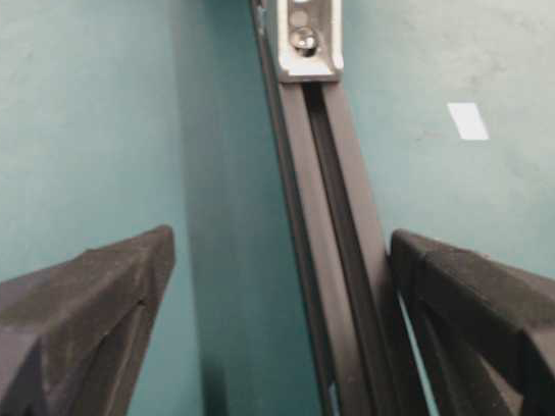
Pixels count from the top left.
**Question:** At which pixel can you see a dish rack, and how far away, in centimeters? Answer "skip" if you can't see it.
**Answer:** skip

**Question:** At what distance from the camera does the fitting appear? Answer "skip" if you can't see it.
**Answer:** about 19.3 cm

